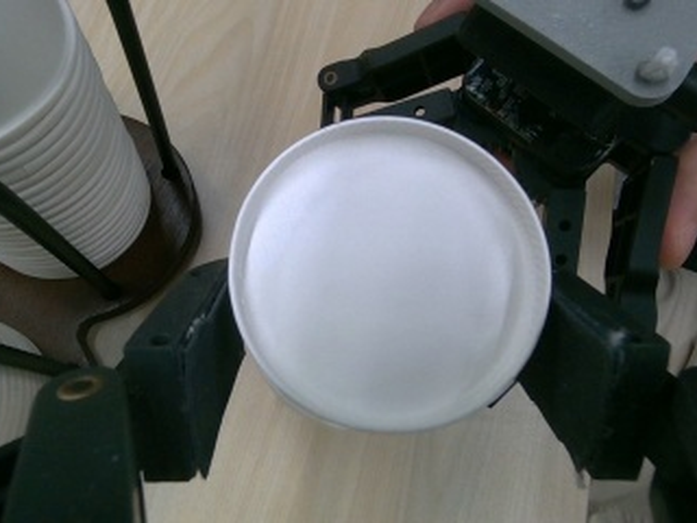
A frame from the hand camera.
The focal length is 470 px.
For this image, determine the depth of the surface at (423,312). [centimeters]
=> 8.1
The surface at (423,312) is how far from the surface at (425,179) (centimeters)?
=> 2.3
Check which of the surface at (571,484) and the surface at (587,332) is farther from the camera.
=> surface at (571,484)
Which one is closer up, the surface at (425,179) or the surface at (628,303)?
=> surface at (425,179)
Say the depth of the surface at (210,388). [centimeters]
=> 7.9
